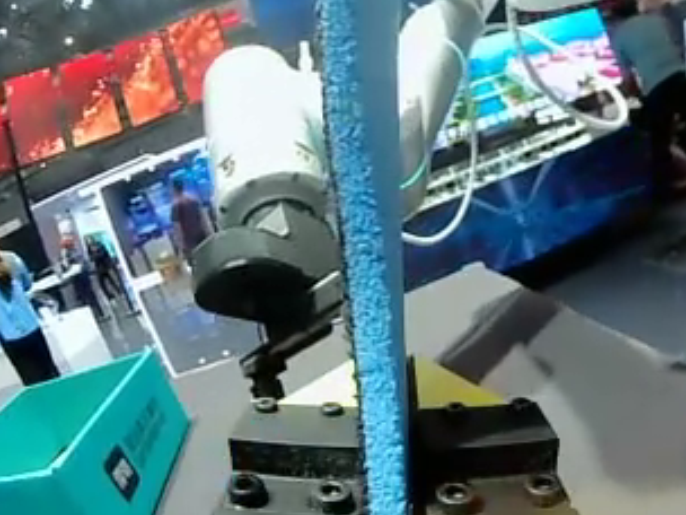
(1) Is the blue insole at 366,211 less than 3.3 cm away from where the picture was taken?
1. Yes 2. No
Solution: 2
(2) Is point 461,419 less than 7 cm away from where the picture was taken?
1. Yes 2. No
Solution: 2
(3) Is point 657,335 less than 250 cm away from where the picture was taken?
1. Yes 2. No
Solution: 1
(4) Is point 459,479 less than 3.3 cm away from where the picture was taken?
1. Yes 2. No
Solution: 2
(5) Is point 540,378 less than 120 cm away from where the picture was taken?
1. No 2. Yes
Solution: 2
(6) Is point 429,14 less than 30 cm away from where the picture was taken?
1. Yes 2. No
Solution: 2
